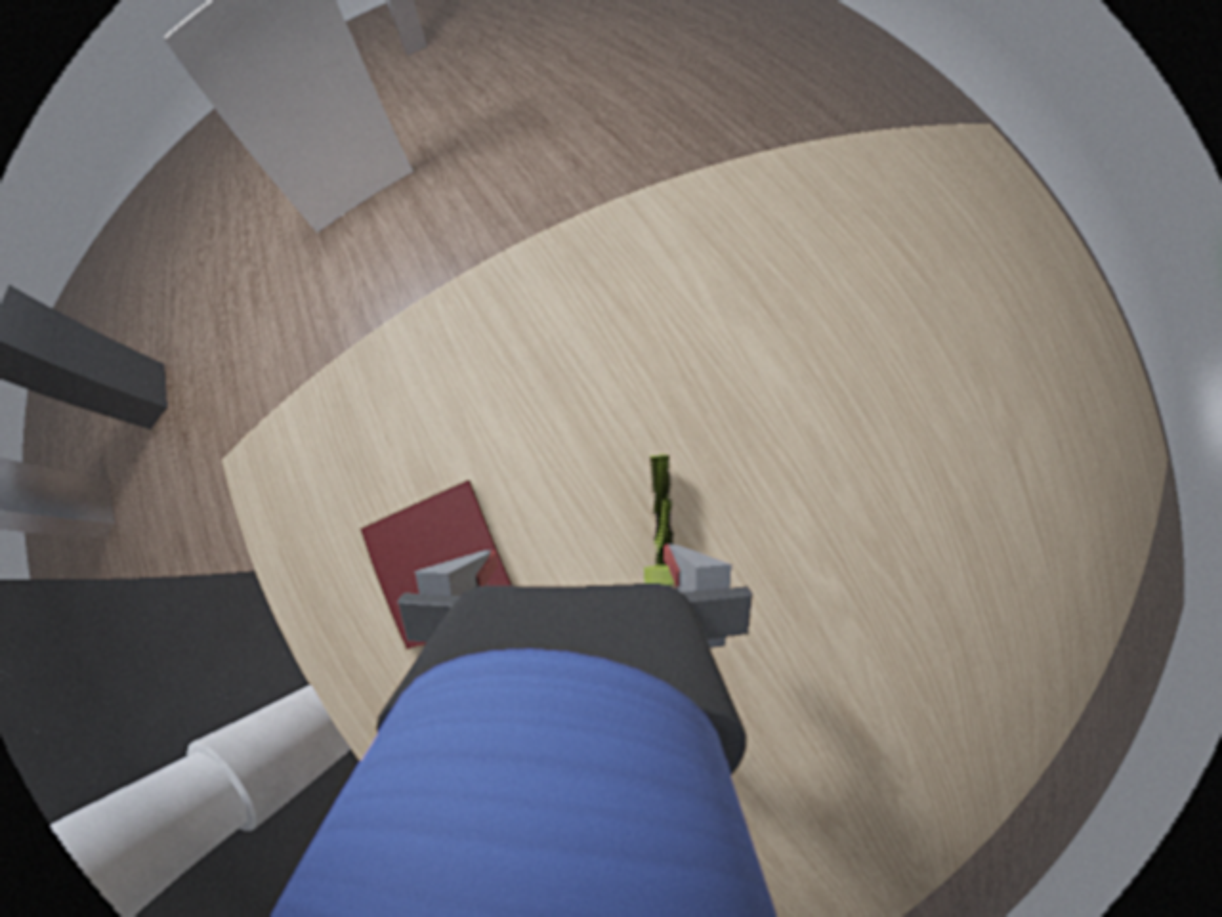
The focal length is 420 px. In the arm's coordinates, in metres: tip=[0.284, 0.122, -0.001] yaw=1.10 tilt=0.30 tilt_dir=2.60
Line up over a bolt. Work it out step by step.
Bolt: pixel (661, 518)
Spot straight below the gripper: (584, 548)
Offset right in the picture ≈ 0.040 m
Offset up in the picture ≈ 0.014 m
Picture right, in the arm's axes = (cos(yaw), sin(yaw)) = (cos(1.10), sin(1.10)) = (0.454, 0.891)
Picture up, in the arm's axes = (-sin(yaw), cos(yaw)) = (-0.891, 0.454)
Move = offset right * picture right + offset up * picture up = 0.040 * (0.454, 0.891) + 0.014 * (-0.891, 0.454) = (0.006, 0.042) m
New position = tip + move = (0.284, 0.122) + (0.006, 0.042) = (0.290, 0.164) m
Distance to move = sqrt(0.006^2 + 0.042^2) = 0.042 m
Lined up before moving (within 0.02 m)? 0.042 >= 0.02, so no
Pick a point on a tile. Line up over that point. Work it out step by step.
Tile: pixel (428, 543)
Spot straight below the gripper: (584, 548)
Offset right in the picture ≈ -0.087 m
Offset up in the picture ≈ 0.004 m
Picture right, in the arm's axes = (cos(yaw), sin(yaw)) = (cos(1.10), sin(1.10)) = (0.454, 0.891)
Picture up, in the arm's axes = (-sin(yaw), cos(yaw)) = (-0.891, 0.454)
Move = offset right * picture right + offset up * picture up = -0.087 * (0.454, 0.891) + 0.004 * (-0.891, 0.454) = (-0.043, -0.076) m
New position = tip + move = (0.284, 0.122) + (-0.043, -0.076) = (0.241, 0.046) m
Distance to move = sqrt((-0.043)^2 + (-0.076)^2) = 0.087 m
Lined up before moving (within 0.02 m)? 0.087 >= 0.02, so no
